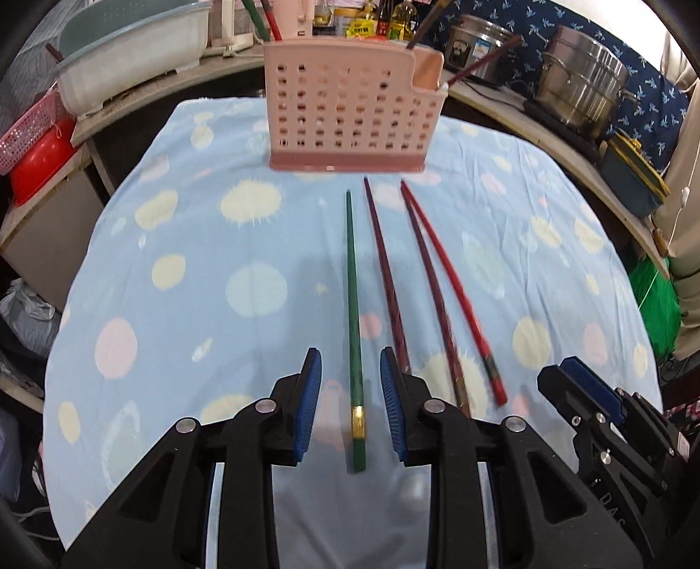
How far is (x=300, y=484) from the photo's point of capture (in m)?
0.123

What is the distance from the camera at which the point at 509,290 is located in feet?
0.713

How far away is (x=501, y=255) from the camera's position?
0.781ft

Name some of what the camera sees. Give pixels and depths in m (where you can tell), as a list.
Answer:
- blue spotted cloth [195, 271]: 0.192 m
- pink perforated utensil holder [350, 113]: 0.226 m
- pale dish tub [129, 46]
- steel steamer pot [583, 82]
- rice cooker [482, 51]

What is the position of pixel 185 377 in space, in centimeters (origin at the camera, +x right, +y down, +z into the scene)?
(-10.9, 6.2, 14.8)

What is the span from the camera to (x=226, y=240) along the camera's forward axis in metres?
0.211

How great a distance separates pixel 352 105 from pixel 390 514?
32.4cm

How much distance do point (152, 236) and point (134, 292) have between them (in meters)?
0.061

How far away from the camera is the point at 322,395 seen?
15.7 cm

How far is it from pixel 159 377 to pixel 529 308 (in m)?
0.303

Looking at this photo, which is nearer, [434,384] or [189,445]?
[189,445]

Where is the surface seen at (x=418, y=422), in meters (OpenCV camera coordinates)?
(0.021, 0.042, 0.074)

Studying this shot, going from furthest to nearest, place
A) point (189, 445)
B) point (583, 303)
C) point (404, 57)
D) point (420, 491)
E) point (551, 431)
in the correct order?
point (583, 303), point (404, 57), point (551, 431), point (420, 491), point (189, 445)

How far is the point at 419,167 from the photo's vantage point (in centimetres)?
29.6

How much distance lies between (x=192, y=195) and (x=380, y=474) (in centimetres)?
29.1

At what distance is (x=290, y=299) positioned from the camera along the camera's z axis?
0.192 meters

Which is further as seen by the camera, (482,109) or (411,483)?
(482,109)

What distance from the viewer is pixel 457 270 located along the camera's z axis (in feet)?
0.726
